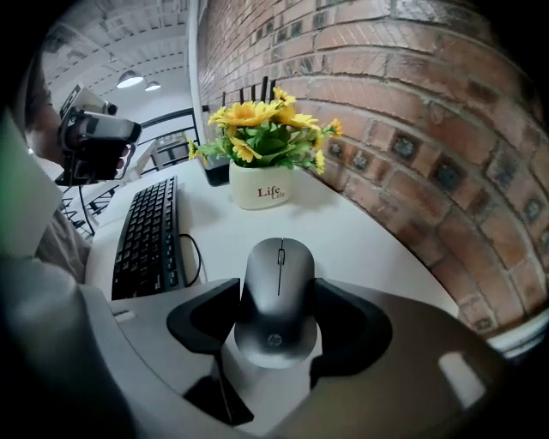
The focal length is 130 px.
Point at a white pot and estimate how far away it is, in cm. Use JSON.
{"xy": [258, 187], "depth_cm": 20.4}
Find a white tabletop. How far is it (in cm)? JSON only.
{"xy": [370, 235], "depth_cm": 20.0}
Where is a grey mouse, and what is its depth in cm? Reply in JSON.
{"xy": [275, 300], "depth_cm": 7.6}
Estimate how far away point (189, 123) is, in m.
1.244
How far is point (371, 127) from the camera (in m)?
0.165
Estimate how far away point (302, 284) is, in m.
0.086
